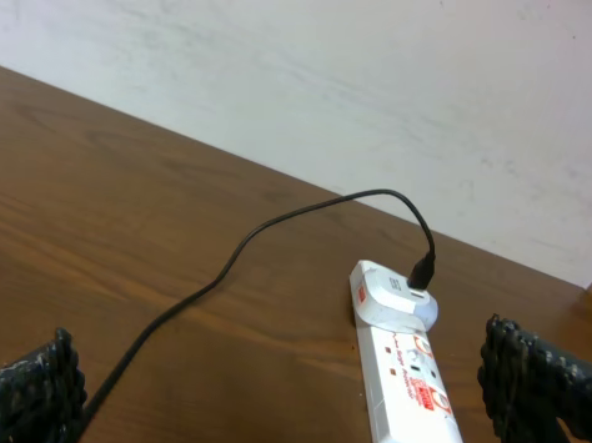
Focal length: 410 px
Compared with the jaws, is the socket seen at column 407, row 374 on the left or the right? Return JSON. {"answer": "right"}
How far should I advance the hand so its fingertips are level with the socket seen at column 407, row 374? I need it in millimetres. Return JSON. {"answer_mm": 165}
